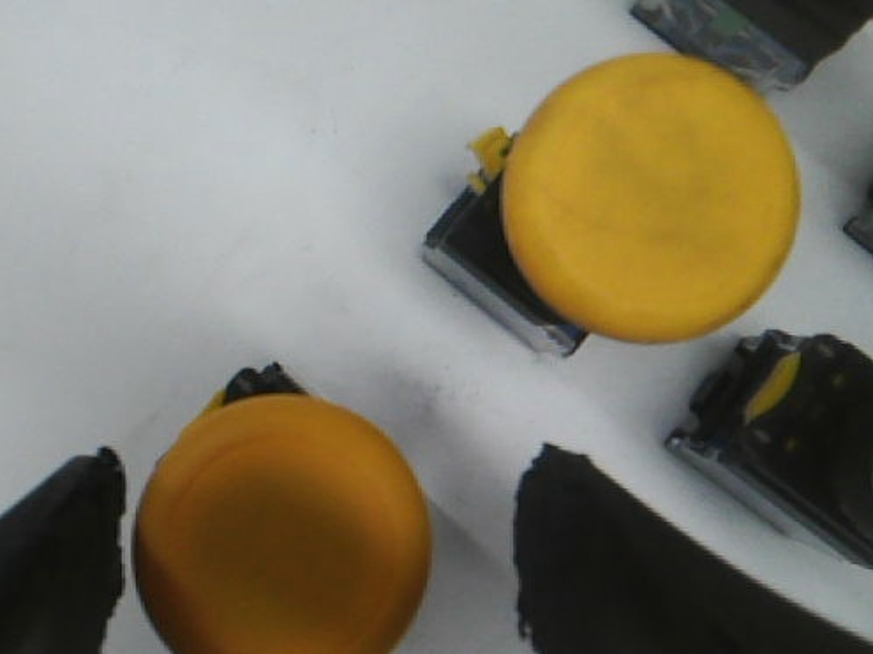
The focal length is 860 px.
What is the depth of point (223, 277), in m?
0.185
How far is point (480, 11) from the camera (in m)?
0.188
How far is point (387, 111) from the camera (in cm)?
18.7
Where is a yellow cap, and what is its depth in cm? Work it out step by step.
Location: (653, 193)
Edges: (503, 198), (798, 198)
Size in the image = 798 - 503 = 295 px
Physical size ≈ 3.7 cm
Distance = focal length · physical size / size in the image = 860 · 3.7 / 295 = 10.8 cm
